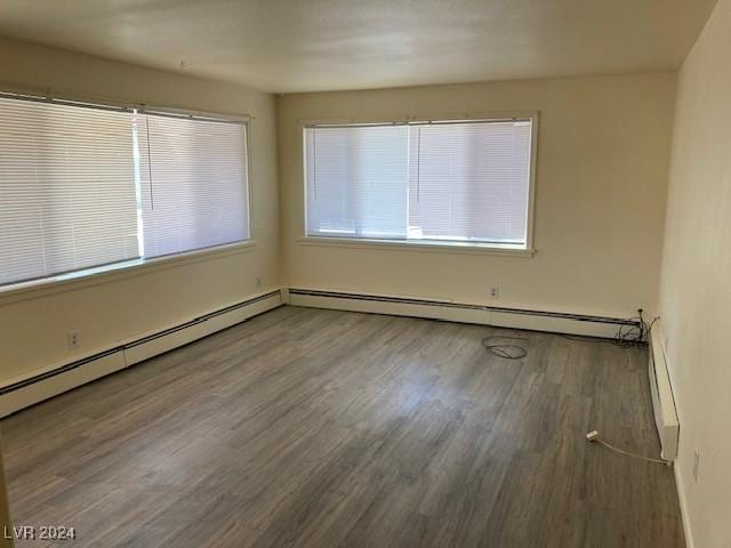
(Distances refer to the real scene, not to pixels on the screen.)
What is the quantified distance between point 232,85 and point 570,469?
4475 mm

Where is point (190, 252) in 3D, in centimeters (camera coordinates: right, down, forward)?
(-160, -19, 516)

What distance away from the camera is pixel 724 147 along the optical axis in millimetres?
2256

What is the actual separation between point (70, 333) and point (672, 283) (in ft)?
13.8

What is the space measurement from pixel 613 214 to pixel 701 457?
3197mm

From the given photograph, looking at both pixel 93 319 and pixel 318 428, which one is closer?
pixel 318 428

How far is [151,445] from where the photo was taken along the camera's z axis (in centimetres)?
322

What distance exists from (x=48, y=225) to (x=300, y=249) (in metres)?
3.04

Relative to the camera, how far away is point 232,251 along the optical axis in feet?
18.8

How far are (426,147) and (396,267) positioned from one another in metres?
1.29

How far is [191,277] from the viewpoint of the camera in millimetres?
5199

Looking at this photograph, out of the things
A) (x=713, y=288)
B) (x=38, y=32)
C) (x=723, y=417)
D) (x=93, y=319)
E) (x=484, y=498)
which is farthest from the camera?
(x=93, y=319)

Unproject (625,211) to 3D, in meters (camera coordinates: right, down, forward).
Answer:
(2.29, -0.55, 5.00)

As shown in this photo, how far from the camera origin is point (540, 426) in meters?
3.47

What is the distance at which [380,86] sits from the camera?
18.1ft

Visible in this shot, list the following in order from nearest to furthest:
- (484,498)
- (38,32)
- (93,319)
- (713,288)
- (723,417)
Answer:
(723,417), (713,288), (484,498), (38,32), (93,319)

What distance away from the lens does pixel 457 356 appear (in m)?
4.77

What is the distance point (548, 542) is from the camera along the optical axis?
238 centimetres

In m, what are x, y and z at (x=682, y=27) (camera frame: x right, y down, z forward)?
(1.77, -1.37, 3.16)

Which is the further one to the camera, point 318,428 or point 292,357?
point 292,357

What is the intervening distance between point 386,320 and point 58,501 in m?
3.68

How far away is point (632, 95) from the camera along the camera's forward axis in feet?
15.8

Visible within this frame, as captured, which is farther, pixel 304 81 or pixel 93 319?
pixel 304 81
